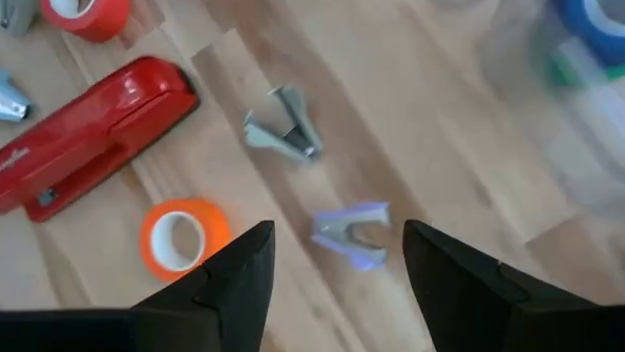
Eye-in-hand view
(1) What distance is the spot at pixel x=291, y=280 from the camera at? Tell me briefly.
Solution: The spot at pixel x=291, y=280 sits 25.5cm from the camera.
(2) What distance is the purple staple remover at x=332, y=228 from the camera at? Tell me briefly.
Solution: The purple staple remover at x=332, y=228 sits 24.2cm from the camera.
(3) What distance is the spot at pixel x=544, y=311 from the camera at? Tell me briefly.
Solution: The spot at pixel x=544, y=311 sits 5.2cm from the camera.
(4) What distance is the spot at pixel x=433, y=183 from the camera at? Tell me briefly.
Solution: The spot at pixel x=433, y=183 sits 24.0cm from the camera.
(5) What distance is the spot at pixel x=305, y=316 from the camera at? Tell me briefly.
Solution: The spot at pixel x=305, y=316 sits 25.3cm from the camera.
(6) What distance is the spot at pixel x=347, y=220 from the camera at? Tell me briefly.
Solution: The spot at pixel x=347, y=220 sits 23.7cm from the camera.
